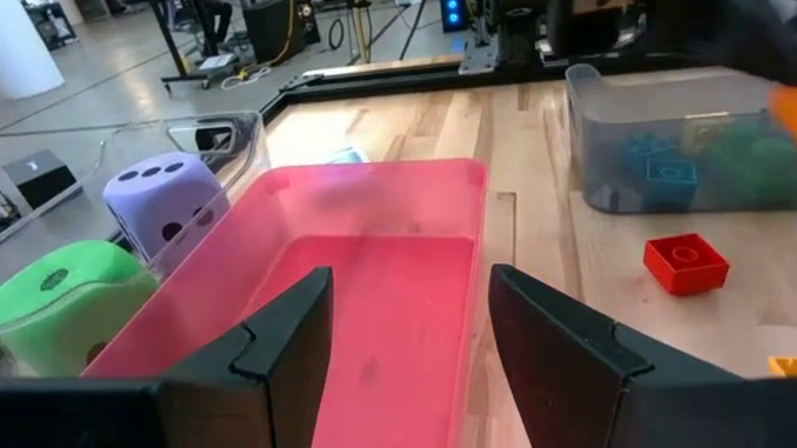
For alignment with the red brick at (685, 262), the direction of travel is right.
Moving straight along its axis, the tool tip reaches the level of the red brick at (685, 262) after 0.14 m.
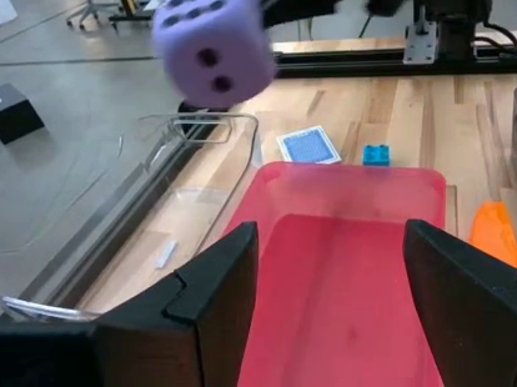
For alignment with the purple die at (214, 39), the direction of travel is left.
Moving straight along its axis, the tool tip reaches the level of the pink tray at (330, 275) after 0.23 m.
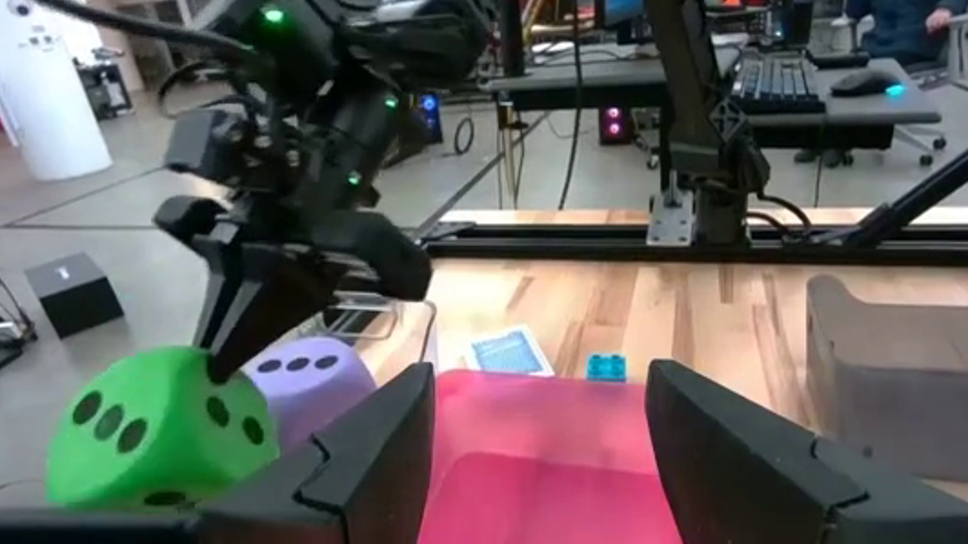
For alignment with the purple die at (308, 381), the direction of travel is left.
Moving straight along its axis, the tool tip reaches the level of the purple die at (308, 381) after 0.26 m.
